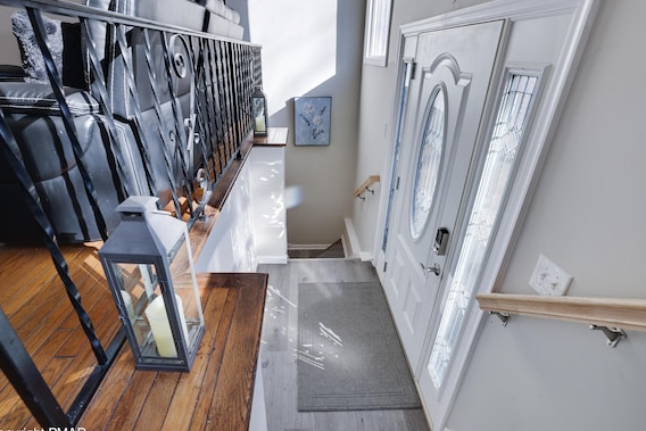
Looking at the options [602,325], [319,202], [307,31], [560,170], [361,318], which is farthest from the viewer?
[319,202]

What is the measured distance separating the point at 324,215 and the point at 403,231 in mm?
2756

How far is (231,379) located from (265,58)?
4300 millimetres

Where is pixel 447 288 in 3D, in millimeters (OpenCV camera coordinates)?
(667, 392, 1734)

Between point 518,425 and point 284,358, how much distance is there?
162cm

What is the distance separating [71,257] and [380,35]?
352 cm

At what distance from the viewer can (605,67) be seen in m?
0.84

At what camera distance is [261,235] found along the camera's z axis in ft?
11.2

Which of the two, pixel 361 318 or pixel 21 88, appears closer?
pixel 21 88

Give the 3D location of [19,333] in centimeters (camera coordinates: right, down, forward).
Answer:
(-94, 37, 93)

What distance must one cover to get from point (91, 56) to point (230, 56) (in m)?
1.61

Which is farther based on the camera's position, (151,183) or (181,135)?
(181,135)

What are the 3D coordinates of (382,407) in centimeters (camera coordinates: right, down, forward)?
(39, 126, 210)

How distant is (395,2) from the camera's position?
8.86 ft

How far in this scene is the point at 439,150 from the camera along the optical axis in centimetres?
190

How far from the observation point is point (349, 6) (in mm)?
3970

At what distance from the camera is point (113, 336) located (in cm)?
92

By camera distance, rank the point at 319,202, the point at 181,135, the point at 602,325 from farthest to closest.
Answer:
the point at 319,202 → the point at 181,135 → the point at 602,325

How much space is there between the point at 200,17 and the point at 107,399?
1.88m

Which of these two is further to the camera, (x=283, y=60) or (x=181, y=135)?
(x=283, y=60)

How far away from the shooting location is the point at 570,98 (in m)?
0.94

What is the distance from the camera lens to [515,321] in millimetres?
1199

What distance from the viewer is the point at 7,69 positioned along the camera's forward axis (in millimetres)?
2921
